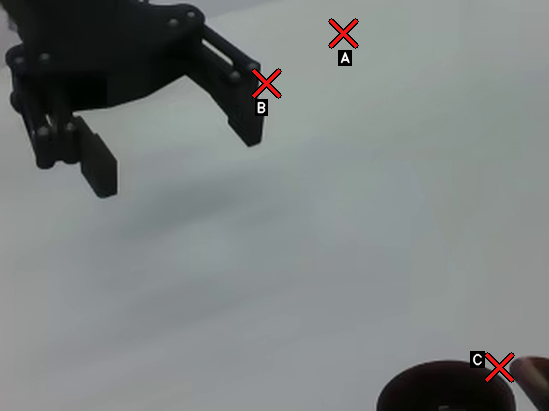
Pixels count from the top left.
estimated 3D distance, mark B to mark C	37.4 centimetres.
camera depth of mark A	84.2 centimetres.
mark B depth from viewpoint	77.1 centimetres.
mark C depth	44.8 centimetres.
